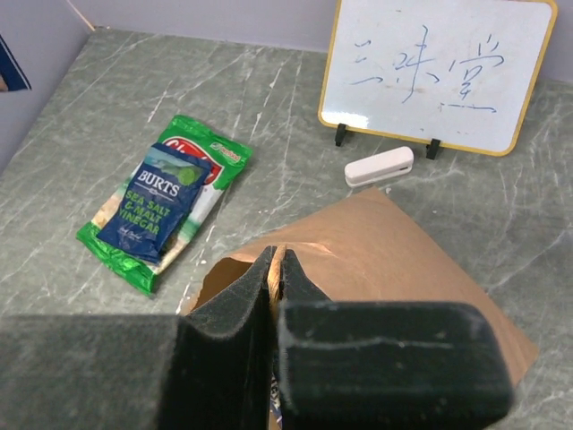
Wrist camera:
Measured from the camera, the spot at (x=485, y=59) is 496 mm away.
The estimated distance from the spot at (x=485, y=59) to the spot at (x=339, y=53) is 212 mm.
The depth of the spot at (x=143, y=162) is 612 mm.
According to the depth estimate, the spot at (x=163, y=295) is 561 mm from the camera.
